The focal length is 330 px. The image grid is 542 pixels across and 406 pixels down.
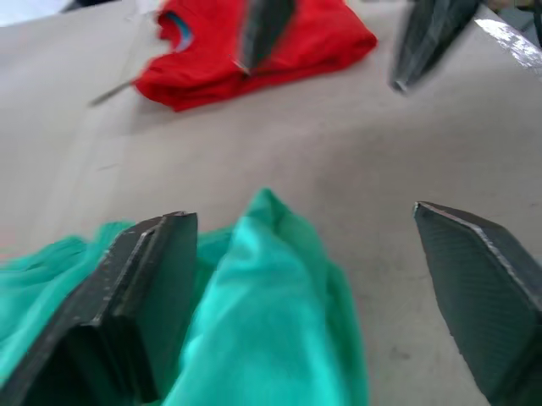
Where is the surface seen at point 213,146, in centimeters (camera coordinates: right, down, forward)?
(-4.6, -4.3, 26.4)

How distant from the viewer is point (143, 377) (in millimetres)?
62

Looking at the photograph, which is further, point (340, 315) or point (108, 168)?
point (108, 168)

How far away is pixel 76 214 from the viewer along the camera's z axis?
24.6cm

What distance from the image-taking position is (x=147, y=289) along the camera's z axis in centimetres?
6.1

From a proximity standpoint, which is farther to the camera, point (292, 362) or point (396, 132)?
point (396, 132)

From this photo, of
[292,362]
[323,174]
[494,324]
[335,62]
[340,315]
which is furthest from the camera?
[335,62]

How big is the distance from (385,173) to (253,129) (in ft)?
0.365

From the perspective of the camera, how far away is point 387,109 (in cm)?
25.1

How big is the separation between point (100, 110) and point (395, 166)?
301 millimetres

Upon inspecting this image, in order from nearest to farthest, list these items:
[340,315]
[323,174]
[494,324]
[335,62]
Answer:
[494,324] → [340,315] → [323,174] → [335,62]

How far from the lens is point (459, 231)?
76 mm

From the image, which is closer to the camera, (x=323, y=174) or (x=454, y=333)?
(x=454, y=333)

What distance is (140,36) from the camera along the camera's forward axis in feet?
1.452

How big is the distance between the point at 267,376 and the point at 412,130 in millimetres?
192

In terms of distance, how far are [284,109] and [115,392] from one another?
0.247m

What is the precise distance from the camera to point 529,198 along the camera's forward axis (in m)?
0.178

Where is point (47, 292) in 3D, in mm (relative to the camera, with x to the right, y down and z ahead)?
(-102, 41, 150)

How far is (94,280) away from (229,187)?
16.9 cm

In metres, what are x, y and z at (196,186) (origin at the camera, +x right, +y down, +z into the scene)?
(-0.054, -0.010, 0.236)

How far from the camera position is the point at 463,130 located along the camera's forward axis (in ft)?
0.723

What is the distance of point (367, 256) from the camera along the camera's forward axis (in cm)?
17.6

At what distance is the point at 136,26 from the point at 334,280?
480 millimetres
